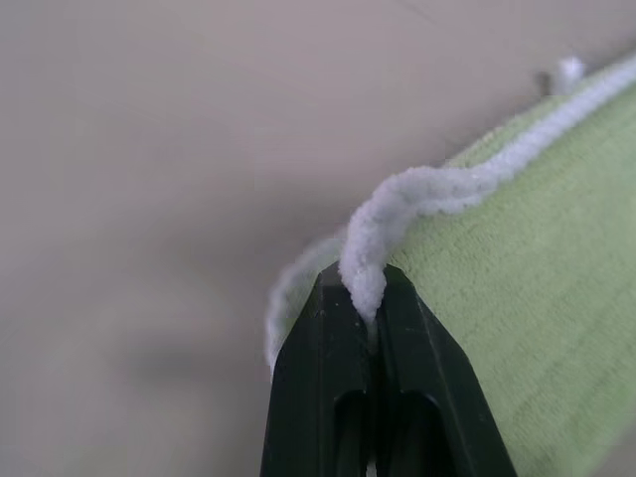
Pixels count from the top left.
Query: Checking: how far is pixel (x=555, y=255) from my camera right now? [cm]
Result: about 11.4 centimeters
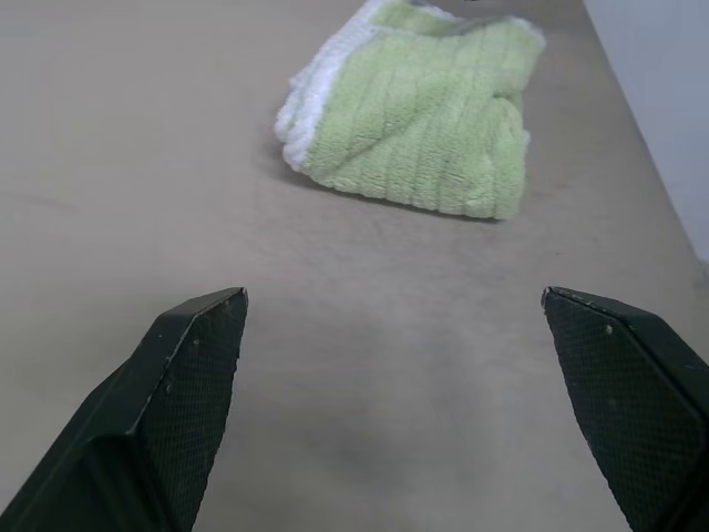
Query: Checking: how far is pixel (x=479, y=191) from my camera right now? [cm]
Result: about 19.1 centimeters
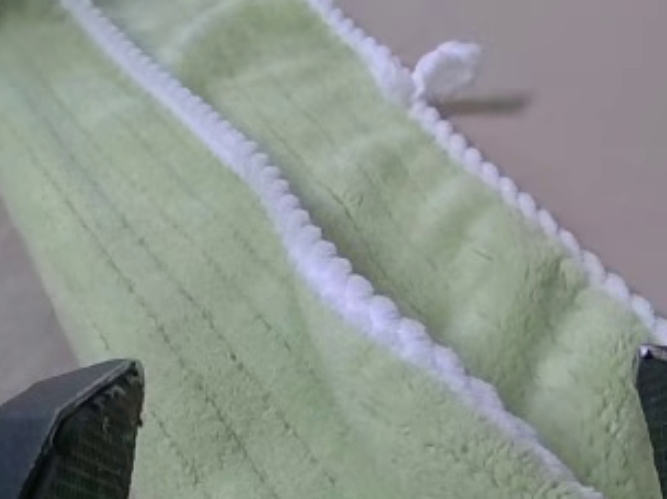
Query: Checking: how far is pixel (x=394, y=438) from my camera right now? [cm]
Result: about 17.0 centimeters
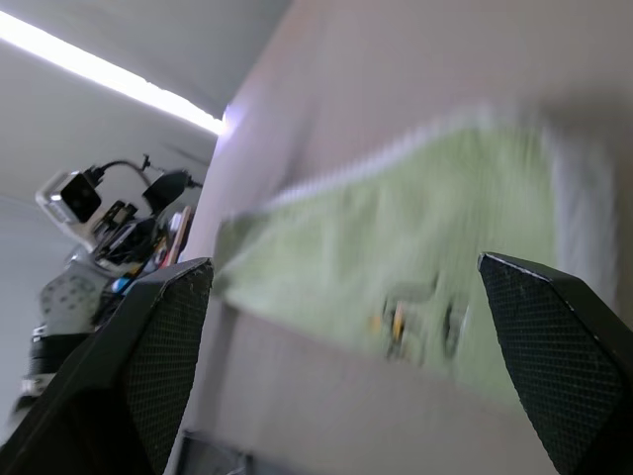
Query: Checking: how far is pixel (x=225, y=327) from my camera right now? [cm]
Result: about 45.9 centimeters
